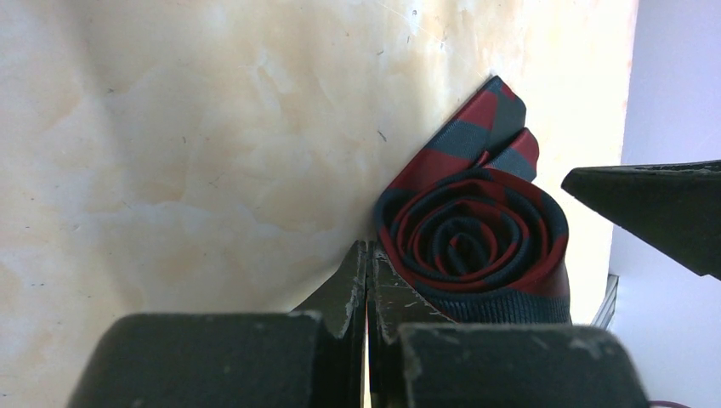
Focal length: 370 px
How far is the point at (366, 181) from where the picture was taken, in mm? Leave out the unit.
152
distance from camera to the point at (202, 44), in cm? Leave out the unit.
9.8
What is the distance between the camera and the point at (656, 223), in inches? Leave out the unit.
5.6
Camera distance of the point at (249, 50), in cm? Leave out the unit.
10.8
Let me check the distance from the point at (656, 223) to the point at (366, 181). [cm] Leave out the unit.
11.5
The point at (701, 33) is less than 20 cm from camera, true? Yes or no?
no
